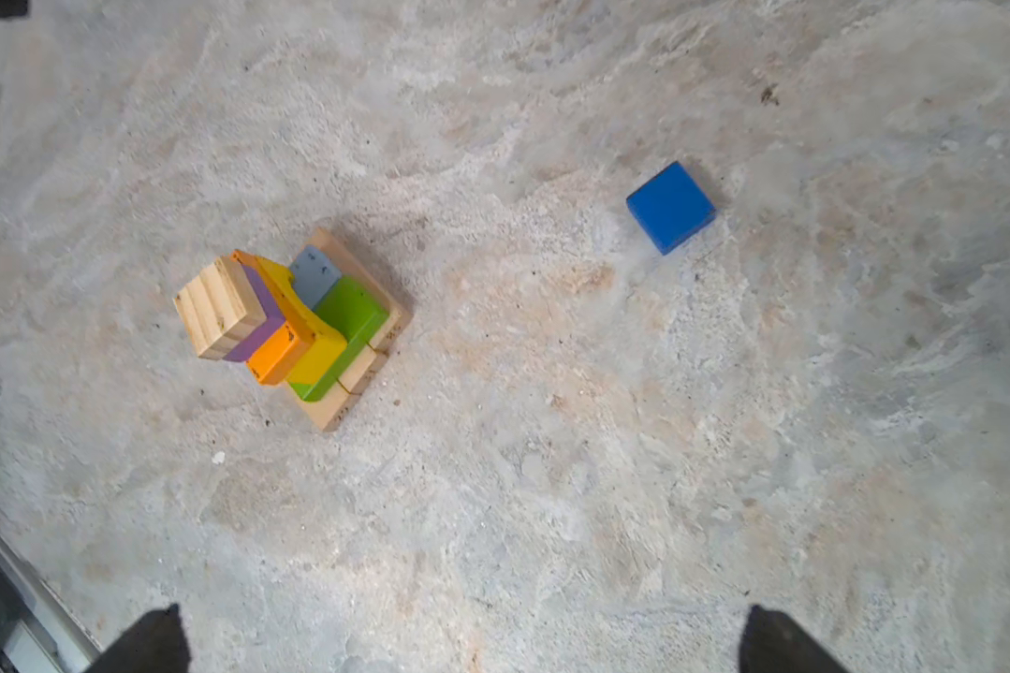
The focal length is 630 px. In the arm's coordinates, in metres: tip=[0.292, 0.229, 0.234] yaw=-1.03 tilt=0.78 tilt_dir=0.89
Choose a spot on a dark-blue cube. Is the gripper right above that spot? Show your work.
Dark-blue cube: pixel (670, 206)
Going straight down, the gripper lands at: (602, 525)
Gap right in the image ≈ 0.043 m
Gap up in the image ≈ 0.136 m
Image right, in the arm's axes = (cos(yaw), sin(yaw)) = (cos(-1.03), sin(-1.03)) = (0.515, -0.857)
Image up, in the arm's axes = (-sin(yaw), cos(yaw)) = (0.857, 0.515)
Move = gap right × image right + gap up × image up = 0.043 × (0.515, -0.857) + 0.136 × (0.857, 0.515) = (0.139, 0.033) m
Target = tip + move = (0.292, 0.229) + (0.139, 0.033) = (0.431, 0.262) m
Distance to move = √(0.139² + 0.033²) = 0.143 m
Lined up (within 0.02 m)? 0.143 ≥ 0.02, so no
